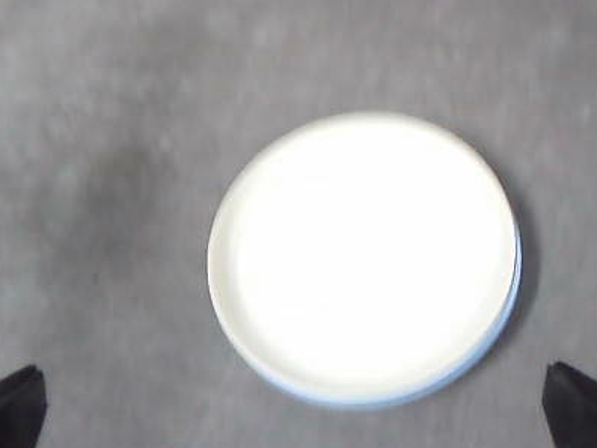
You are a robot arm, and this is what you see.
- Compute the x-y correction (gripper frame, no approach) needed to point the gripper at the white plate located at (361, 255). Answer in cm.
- 4.7 cm right / 12.1 cm down
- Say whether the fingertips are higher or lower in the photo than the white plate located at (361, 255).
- lower
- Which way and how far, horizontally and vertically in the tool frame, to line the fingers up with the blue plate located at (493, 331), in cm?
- 11.8 cm right / 13.4 cm down
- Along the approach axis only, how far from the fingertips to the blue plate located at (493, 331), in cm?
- ~24.9 cm
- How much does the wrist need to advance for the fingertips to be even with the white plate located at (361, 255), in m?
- ~0.329 m
